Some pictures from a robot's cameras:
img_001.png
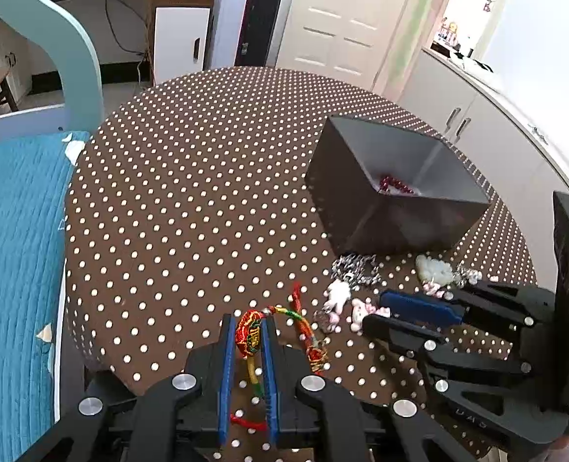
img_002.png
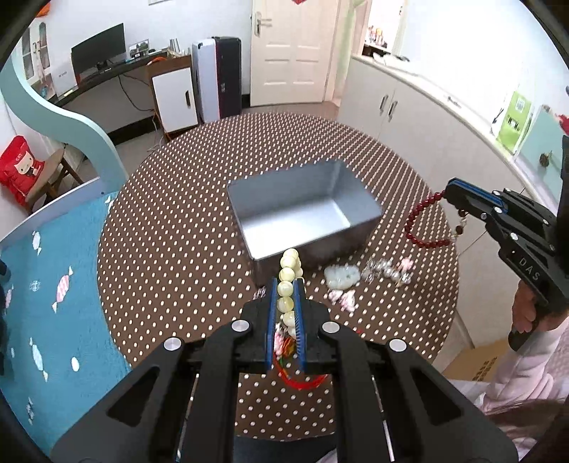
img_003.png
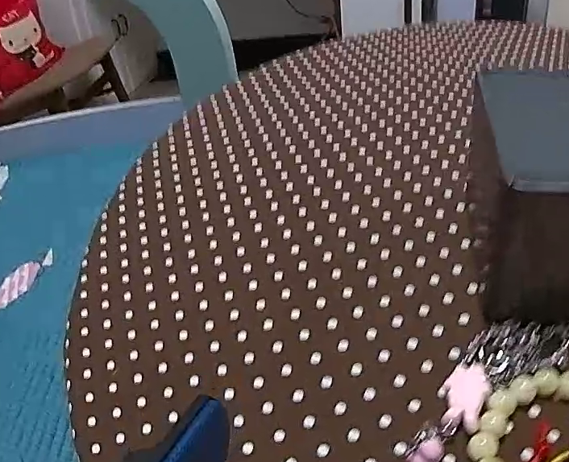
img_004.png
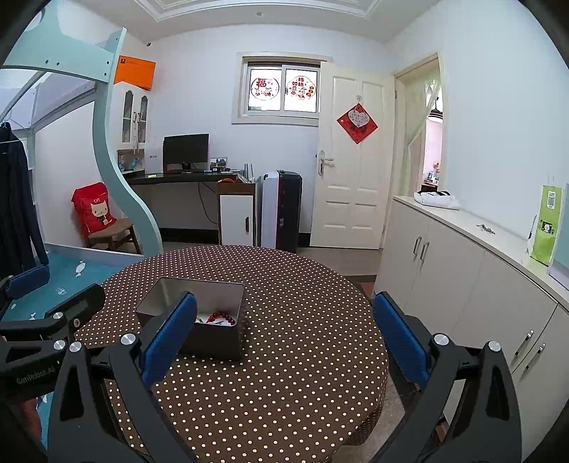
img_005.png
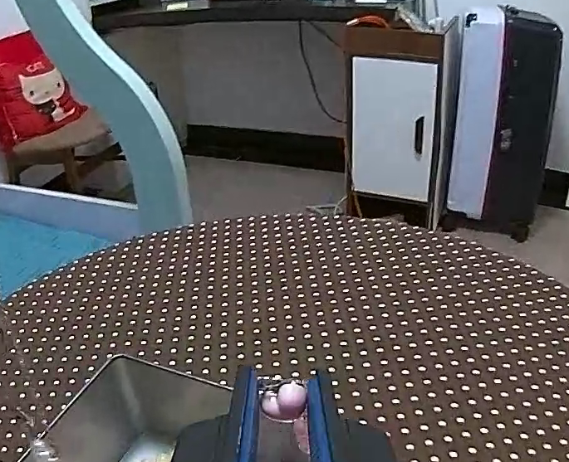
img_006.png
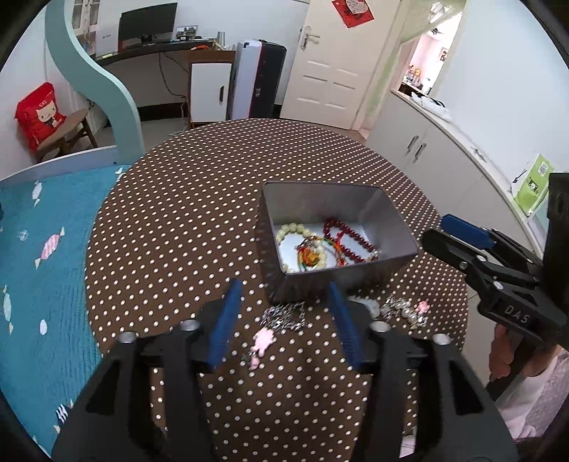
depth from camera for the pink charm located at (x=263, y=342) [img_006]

Approximately 0.167 meters

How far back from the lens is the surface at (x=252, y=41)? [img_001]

Approximately 1.478 meters

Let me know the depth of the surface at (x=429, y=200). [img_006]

Approximately 0.905 meters

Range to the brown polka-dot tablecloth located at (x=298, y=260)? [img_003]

Approximately 0.225 meters

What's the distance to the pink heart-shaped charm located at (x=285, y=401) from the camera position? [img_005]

Approximately 0.126 meters

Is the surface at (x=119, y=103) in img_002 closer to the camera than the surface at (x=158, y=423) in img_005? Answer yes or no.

No

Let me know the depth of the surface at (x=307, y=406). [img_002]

Approximately 0.158 meters

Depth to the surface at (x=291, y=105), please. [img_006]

Approximately 1.942 meters

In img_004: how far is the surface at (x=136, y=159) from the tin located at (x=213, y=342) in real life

Approximately 2.384 meters

